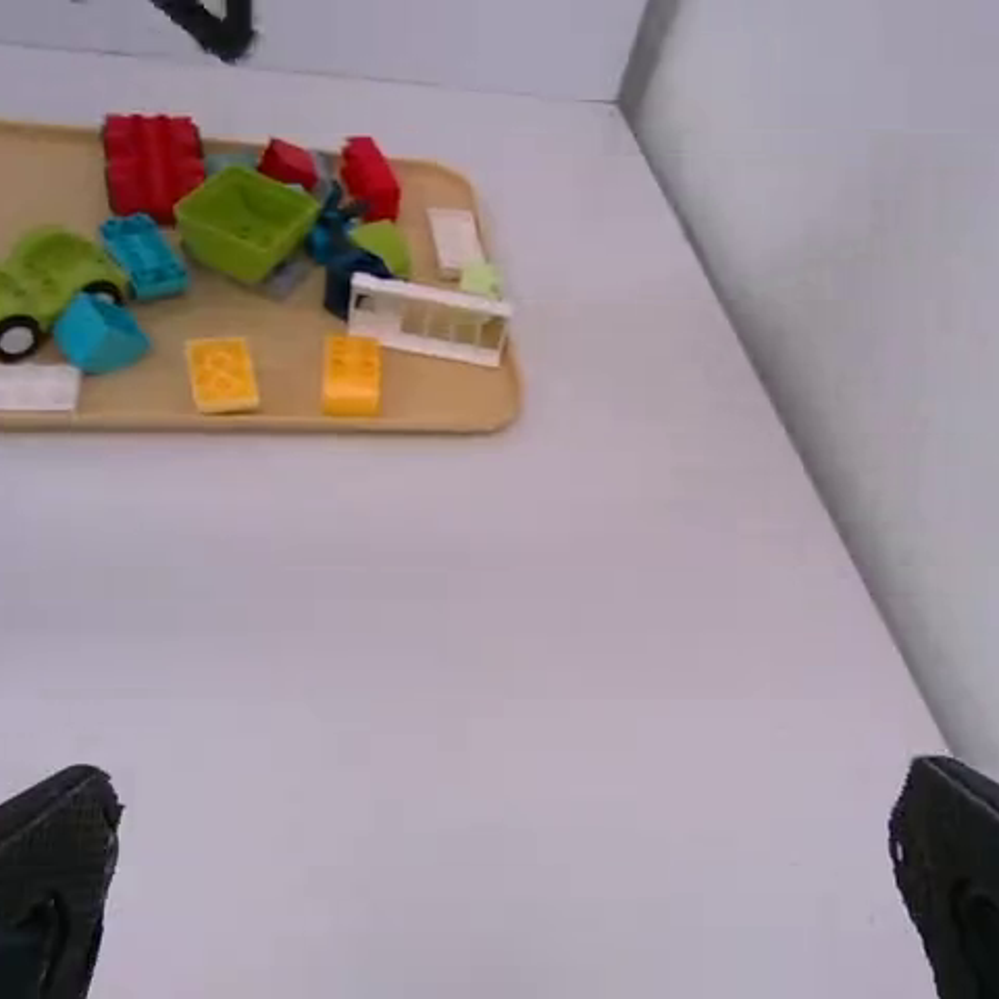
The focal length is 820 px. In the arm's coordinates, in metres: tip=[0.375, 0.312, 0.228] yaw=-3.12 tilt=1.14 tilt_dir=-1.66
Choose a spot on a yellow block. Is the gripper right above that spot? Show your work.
Yellow block: pixel (223, 383)
Where the gripper would land: below the image
Error right in the image ≈ -0.103 m
Error up in the image ≈ 0.294 m
Image right, in the arm's axes = (cos(yaw), sin(yaw)) = (cos(-3.12), sin(-3.12)) = (-1.000, -0.022)
Image up, in the arm's axes = (-sin(yaw), cos(yaw)) = (0.022, -1.000)
Move = error right * image right + error up * image up = -0.103 * (-1.000, -0.022) + 0.294 * (0.022, -1.000) = (0.109, -0.292) m
New position = tip + move = (0.375, 0.312) + (0.109, -0.292) = (0.484, 0.020) m
Length of the move = sqrt(0.109^2 + (-0.292)^2) = 0.312 m
Lined up (within 0.02 m)? 0.312 >= 0.02, so no
